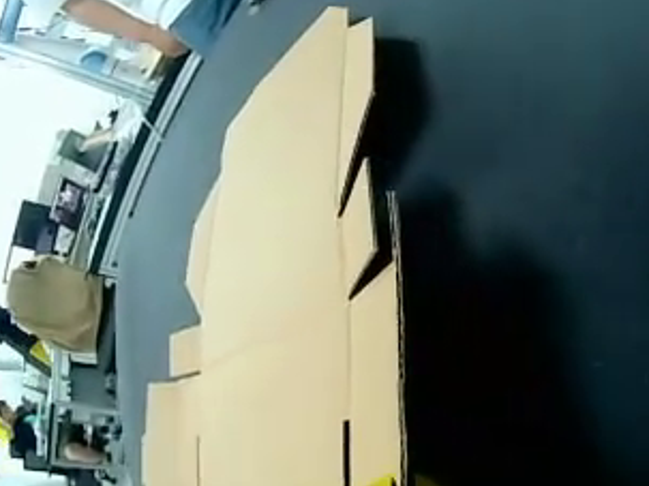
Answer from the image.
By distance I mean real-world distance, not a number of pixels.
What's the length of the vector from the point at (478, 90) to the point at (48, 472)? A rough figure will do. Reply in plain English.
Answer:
The distance from the point at (478, 90) to the point at (48, 472) is 436cm.
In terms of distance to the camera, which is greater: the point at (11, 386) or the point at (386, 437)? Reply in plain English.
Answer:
From the camera's viewpoint, the farther of the point at (11, 386) and the point at (386, 437) is the point at (11, 386).
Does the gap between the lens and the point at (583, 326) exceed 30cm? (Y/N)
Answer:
N
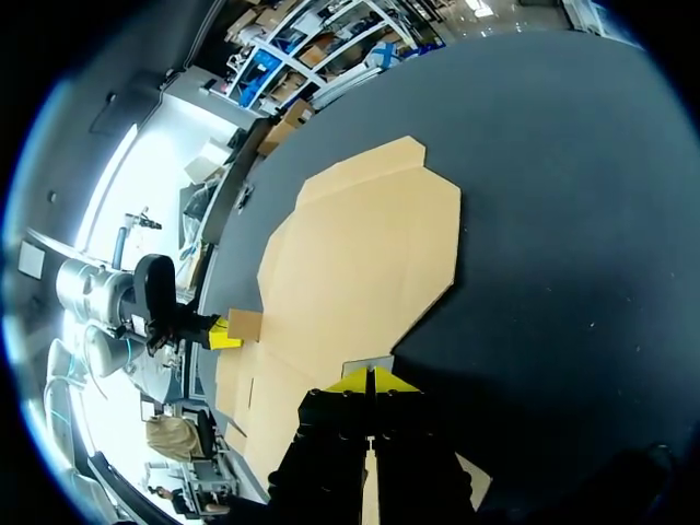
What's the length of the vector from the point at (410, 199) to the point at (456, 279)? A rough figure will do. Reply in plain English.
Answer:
The distance from the point at (410, 199) to the point at (456, 279) is 7cm.
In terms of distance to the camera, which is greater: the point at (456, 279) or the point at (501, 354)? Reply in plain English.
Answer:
From the camera's viewpoint, the farther of the point at (456, 279) and the point at (501, 354) is the point at (456, 279).
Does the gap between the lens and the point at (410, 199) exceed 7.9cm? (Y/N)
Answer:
Y
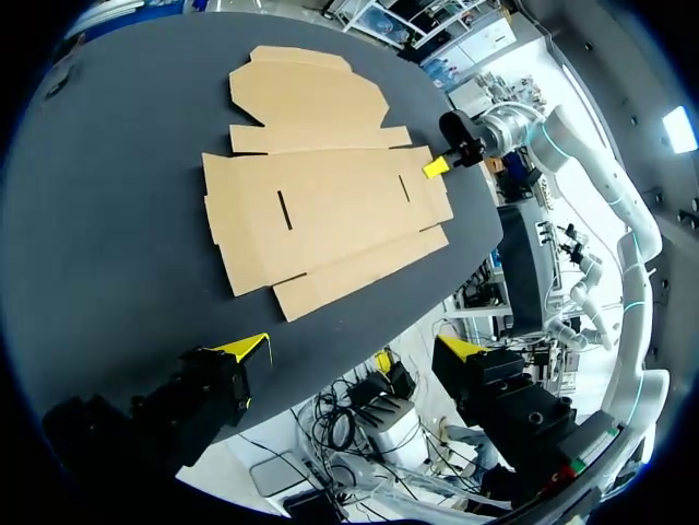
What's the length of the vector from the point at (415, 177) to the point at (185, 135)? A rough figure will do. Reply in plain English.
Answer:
The distance from the point at (415, 177) to the point at (185, 135) is 35cm.
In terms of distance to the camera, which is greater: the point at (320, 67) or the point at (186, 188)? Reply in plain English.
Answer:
From the camera's viewpoint, the farther of the point at (320, 67) and the point at (186, 188) is the point at (320, 67).
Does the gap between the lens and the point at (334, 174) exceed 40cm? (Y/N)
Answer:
N
